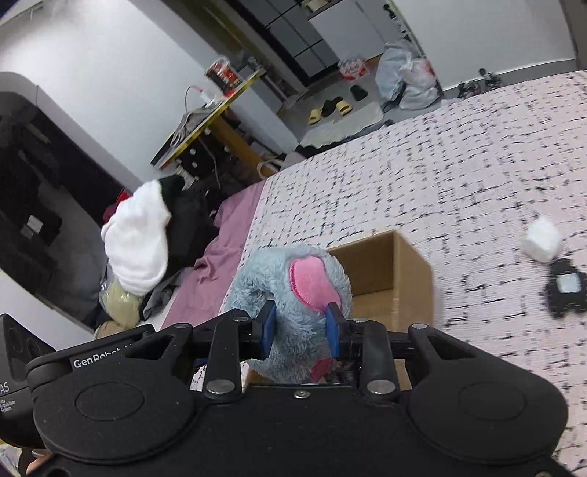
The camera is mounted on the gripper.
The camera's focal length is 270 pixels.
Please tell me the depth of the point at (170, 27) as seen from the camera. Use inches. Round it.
Seen from the camera, the point at (170, 27) lies at a depth of 46 in.

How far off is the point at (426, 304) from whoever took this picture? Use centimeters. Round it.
The point at (426, 304) appears at a camera distance of 22 cm.

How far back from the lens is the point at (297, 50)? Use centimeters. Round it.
Seen from the camera, the point at (297, 50) lies at a depth of 256 cm.

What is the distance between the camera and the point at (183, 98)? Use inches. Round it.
The distance between the lens and the point at (183, 98) is 59 in.

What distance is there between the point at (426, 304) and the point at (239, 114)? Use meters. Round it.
A straight line from the point at (426, 304) to the point at (239, 114) would be 1.67 m long.

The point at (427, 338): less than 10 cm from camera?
Yep

